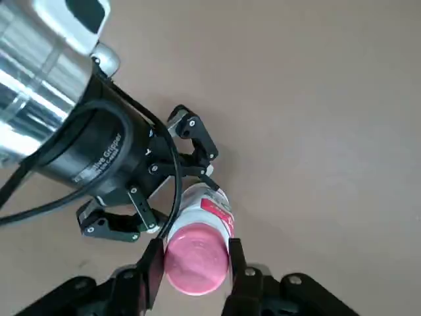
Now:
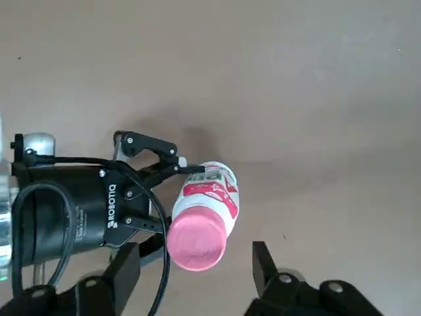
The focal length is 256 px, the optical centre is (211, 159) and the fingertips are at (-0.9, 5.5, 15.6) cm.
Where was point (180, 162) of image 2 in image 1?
[208, 169]
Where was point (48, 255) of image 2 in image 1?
[58, 175]
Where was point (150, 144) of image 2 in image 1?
[202, 138]
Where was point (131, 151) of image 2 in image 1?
[184, 132]
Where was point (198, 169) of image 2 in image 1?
[213, 186]
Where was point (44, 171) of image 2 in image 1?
[111, 95]
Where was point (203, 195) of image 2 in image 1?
[220, 221]
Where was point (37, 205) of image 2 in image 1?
[91, 123]
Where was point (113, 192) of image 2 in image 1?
[145, 157]
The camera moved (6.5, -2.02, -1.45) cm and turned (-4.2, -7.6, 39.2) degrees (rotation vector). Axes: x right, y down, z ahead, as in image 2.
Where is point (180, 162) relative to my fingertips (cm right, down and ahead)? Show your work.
In image 1: (208, 169)
Lens distortion: small
Without the rotation = (208, 169) rotated by (4.2, 7.6, -39.2) degrees = (240, 140)
Parallax in x = 240 - 180 = 60 px
Pixels from centre = 240 - 211 = 29 px
Depth = (focal length · move right - pixels from centre · move ahead) / parallax = (256 · 6.5 - 29 · (-1.45)) / 60 = (1664 - (-42.05)) / 60 = 1706.05 / 60 = 28.4 cm
Right of the camera = (x - centre x) · depth / focal length = (180 - 211) · 28.4 / 256 = -3.4 cm
Down from the camera = (y - centre y) · depth / focal length = (162 - 159) · 28.4 / 256 = 0.3 cm
Offset = (right, down, depth) - fingertips = (-3.4, 0.3, 28.4) - (-0.9, 5.5, 15.6) = (-2.5, -5.2, 12.8) cm
Is that point where the fingertips would close? no
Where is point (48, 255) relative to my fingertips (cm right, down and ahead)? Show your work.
In image 1: (58, 175)
Lens distortion: small
Without the rotation = (58, 175) rotated by (4.2, 7.6, -39.2) degrees = (135, 233)
Parallax in x = 135 - 48 = 87 px
Pixels from centre = 135 - 211 = -76 px
Depth = (focal length · move right - pixels from centre · move ahead) / parallax = (256 · 6.5 - (-76) · (-1.45)) / 87 = (1664 - 110.2) / 87 = 1553.8 / 87 = 17.9 cm
Right of the camera ≈ -11.6 cm
Down from the camera ≈ 6.8 cm
Offset = (right, down, depth) - fingertips = (-11.6, 6.8, 17.9) - (-0.9, 5.5, 15.6) = (-10.7, 1.3, 2.3) cm
Is that point where the fingertips would close? no
